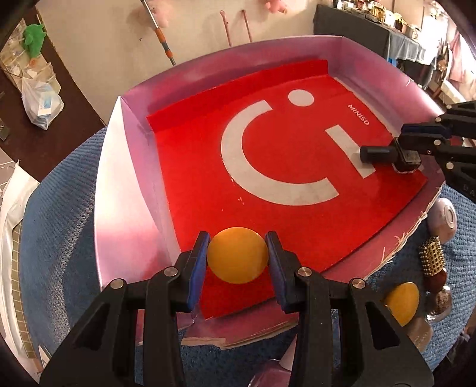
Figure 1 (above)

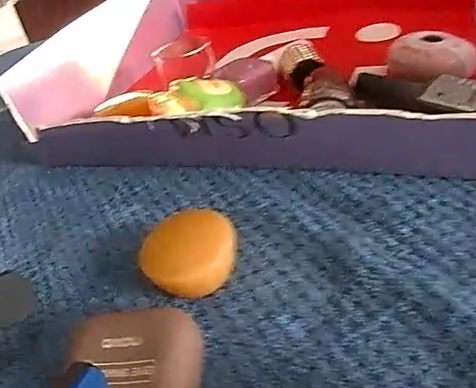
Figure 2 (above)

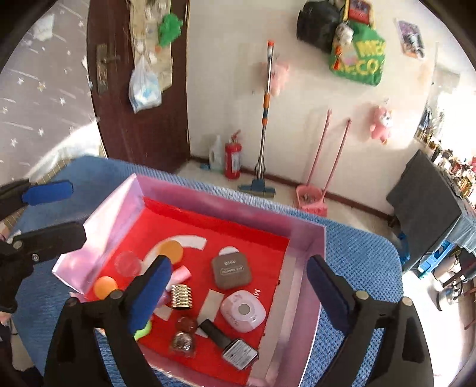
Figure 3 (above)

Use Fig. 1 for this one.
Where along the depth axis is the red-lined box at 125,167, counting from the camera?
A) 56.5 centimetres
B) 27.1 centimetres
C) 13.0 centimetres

C) 13.0 centimetres

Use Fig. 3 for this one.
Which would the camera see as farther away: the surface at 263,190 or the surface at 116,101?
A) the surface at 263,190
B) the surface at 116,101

A) the surface at 263,190

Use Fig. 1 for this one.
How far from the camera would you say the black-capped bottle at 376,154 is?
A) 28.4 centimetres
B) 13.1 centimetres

B) 13.1 centimetres

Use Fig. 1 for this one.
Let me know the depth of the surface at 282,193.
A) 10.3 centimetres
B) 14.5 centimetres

B) 14.5 centimetres

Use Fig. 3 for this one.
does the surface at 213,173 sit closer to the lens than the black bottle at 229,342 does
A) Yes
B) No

B) No

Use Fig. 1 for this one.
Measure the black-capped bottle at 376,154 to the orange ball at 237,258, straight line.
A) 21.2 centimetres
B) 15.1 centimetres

B) 15.1 centimetres

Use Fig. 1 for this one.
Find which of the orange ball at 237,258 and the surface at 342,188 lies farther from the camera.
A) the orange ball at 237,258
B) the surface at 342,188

B) the surface at 342,188

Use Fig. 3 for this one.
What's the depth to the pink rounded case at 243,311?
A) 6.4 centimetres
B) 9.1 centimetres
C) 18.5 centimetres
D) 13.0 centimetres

C) 18.5 centimetres

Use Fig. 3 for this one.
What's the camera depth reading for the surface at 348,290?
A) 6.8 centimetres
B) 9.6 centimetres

A) 6.8 centimetres

